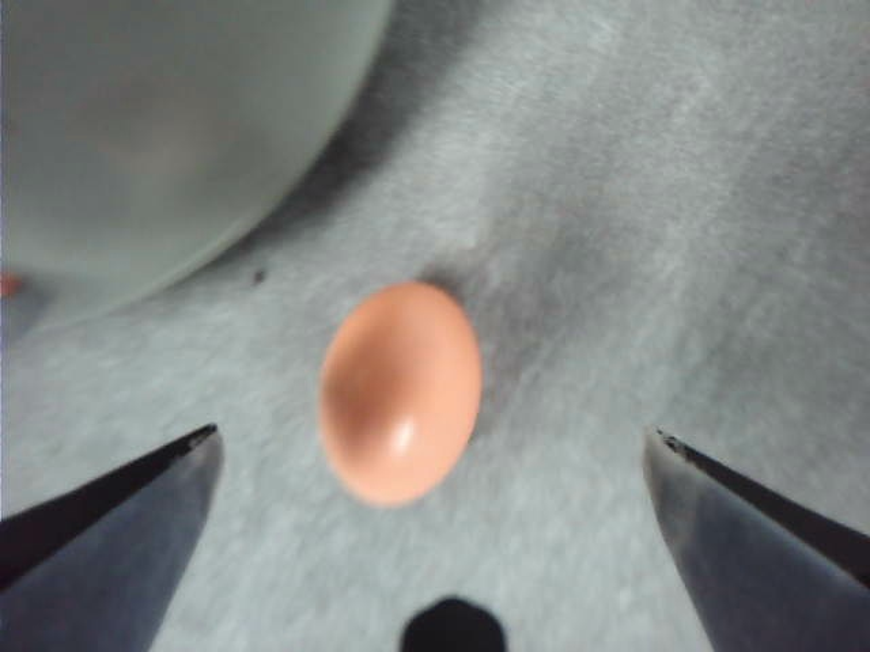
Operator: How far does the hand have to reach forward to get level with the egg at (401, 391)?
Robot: approximately 2.3cm
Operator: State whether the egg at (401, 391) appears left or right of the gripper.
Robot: left
